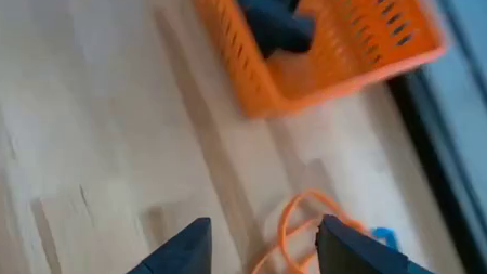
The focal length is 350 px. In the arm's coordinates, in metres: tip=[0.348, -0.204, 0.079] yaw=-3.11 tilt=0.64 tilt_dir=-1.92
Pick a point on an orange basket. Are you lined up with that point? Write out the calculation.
Orange basket: pixel (349, 30)
Where the gripper would land, going straight down: (212, 240)
Error right in the image ≈ 0.086 m
Error up in the image ≈ 0.136 m
Image right, in the arm's axes = (cos(yaw), sin(yaw)) = (cos(-3.11), sin(-3.11)) = (-1.000, -0.032)
Image up, in the arm's axes = (-sin(yaw), cos(yaw)) = (0.032, -1.000)
Move = error right × image right + error up × image up = 0.086 × (-1.000, -0.032) + 0.136 × (0.032, -1.000) = (-0.082, -0.139) m
Goal = tip + move = (0.348, -0.204) + (-0.082, -0.139) = (0.266, -0.343) m
Distance to move = √((-0.082)² + (-0.139)²) = 0.161 m
Lined up (within 0.02 m)? 0.161 ≥ 0.02, so no
